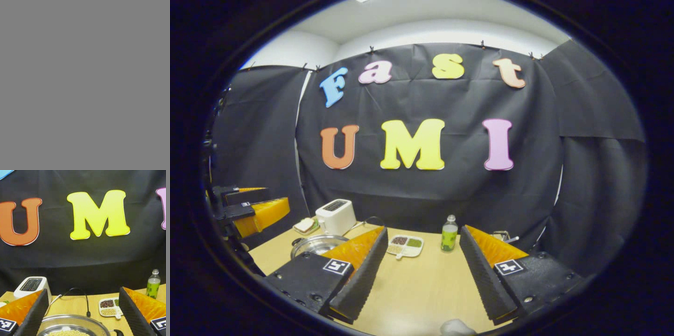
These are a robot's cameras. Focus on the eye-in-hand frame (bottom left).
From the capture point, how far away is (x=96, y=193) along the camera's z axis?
697 mm

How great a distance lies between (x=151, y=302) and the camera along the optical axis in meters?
0.107

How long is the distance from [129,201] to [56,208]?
411 millimetres

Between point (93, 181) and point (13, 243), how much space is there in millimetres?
606

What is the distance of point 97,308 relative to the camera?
0.627m

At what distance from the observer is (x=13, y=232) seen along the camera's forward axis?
0.720m

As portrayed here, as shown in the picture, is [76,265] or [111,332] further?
[76,265]

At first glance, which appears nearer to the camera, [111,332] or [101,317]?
[111,332]

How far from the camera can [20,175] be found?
64.2 cm

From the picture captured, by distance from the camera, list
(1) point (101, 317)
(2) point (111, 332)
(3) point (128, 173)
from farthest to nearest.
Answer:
1. (3) point (128, 173)
2. (1) point (101, 317)
3. (2) point (111, 332)

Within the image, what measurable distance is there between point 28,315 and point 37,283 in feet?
1.813

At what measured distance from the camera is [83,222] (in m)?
0.728

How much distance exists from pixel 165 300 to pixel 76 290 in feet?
1.639

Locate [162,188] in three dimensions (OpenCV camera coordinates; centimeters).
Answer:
(48.8, -42.0, 65.2)

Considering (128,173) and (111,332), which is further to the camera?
(128,173)

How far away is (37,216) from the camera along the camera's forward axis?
709 millimetres

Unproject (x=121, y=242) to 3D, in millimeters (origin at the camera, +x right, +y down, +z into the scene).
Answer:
(210, -63, 747)

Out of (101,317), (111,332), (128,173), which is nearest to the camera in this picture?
(111,332)

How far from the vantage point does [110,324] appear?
50.7 cm

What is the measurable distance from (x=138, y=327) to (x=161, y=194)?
84.3cm

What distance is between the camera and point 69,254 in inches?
30.05

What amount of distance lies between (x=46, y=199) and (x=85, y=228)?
11.20 inches

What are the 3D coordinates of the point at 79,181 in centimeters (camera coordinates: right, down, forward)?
(-1.9, -44.4, 67.3)
